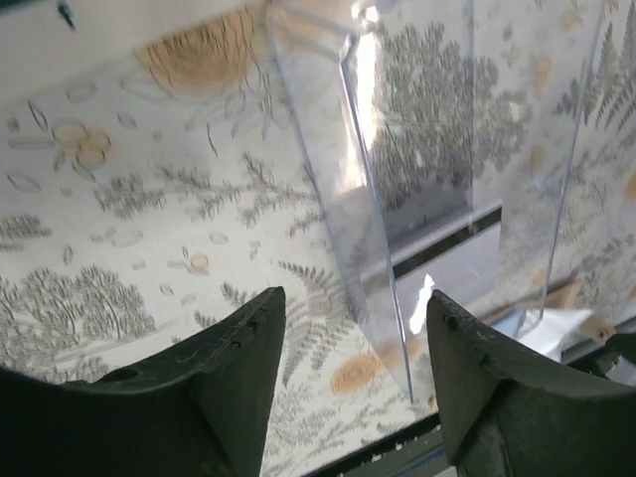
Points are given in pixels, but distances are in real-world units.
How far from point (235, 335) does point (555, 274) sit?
13.64 inches

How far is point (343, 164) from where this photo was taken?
7.84 inches

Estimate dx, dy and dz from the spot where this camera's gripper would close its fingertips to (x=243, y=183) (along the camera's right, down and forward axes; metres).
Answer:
(-0.043, -0.043, 0.035)

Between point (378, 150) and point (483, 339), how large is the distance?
0.420ft

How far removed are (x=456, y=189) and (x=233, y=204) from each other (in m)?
0.13

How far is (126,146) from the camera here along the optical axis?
157 millimetres

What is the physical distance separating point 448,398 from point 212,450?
53 millimetres

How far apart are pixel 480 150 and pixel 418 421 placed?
11.44 inches

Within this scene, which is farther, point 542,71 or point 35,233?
point 542,71

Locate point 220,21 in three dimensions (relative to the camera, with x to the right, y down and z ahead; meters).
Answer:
(-0.032, -0.072, 0.146)

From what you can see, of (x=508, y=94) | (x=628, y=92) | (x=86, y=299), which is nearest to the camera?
(x=86, y=299)

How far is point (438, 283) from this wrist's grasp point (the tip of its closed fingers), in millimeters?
101

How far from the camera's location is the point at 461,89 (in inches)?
8.02

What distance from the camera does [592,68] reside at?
0.23 m

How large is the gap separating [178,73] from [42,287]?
97 mm

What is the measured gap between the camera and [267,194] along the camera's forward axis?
0.628 ft

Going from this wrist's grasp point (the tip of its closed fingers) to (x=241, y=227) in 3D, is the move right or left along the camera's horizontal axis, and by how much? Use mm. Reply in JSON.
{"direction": "left", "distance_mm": 46}

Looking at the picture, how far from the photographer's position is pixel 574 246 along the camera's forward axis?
0.35 metres

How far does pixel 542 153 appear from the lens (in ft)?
0.85

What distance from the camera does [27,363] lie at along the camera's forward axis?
18.8 centimetres

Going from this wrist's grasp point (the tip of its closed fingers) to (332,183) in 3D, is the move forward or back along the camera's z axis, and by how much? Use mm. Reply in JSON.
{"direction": "forward", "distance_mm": 54}

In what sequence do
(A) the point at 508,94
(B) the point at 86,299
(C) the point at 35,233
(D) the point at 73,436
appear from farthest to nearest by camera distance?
(A) the point at 508,94 > (B) the point at 86,299 > (C) the point at 35,233 > (D) the point at 73,436

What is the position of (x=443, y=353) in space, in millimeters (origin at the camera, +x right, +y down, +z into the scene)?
(31, 28, 103)

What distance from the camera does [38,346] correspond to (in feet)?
0.61

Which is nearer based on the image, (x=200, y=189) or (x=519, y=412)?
(x=519, y=412)

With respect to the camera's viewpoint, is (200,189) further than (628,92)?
No

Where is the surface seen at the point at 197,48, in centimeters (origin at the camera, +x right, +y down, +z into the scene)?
(-4.0, -6.4, 14.8)
